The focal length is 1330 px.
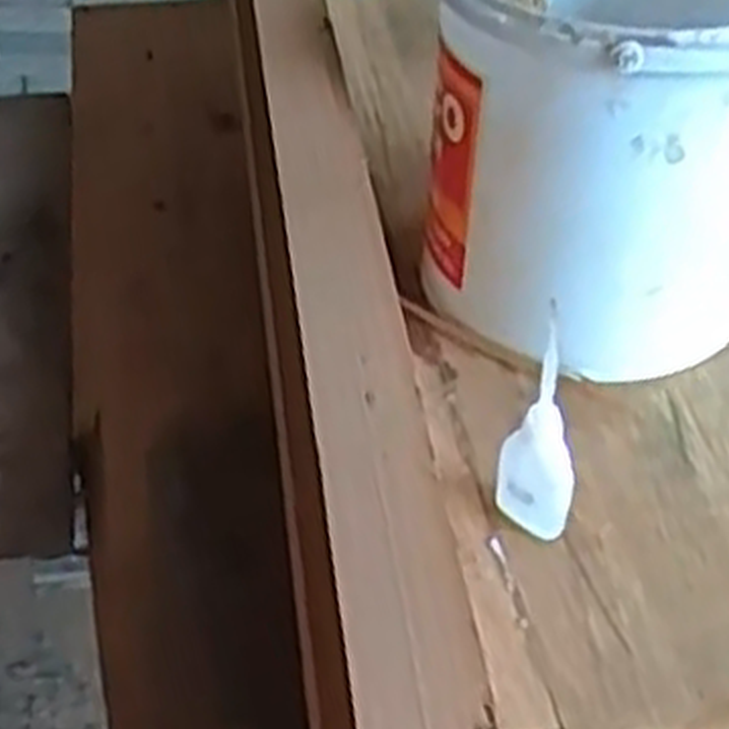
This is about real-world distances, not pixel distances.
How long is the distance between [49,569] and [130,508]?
87.8 centimetres

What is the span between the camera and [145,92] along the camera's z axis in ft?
2.877

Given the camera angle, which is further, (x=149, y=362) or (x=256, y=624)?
(x=149, y=362)

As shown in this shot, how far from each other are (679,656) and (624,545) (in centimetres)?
6.6

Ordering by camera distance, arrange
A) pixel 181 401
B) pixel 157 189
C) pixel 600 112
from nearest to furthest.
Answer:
pixel 600 112 < pixel 181 401 < pixel 157 189

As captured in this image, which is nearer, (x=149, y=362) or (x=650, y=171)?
(x=650, y=171)

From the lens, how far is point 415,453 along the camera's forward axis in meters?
0.460

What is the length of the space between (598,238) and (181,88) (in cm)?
35.3

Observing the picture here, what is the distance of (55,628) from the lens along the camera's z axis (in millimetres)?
1615

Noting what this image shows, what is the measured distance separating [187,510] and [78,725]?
100.3 centimetres

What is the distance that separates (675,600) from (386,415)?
0.180 metres

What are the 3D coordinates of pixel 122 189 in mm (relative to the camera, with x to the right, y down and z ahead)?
(-147, -106, 801)

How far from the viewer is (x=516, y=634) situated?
0.560m

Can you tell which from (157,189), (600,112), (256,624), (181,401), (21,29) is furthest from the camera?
(21,29)

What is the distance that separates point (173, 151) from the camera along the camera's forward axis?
0.828 meters

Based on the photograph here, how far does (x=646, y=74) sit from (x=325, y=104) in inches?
5.69

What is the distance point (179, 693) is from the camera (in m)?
0.522

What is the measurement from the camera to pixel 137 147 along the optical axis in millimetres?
832

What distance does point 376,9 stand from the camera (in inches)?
38.80

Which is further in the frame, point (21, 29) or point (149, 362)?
point (21, 29)

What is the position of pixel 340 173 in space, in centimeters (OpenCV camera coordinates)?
(-1.1, -8.2, 56.6)

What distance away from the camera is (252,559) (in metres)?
0.570

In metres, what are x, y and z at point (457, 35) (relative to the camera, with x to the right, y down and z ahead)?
(0.044, -0.155, 0.624)
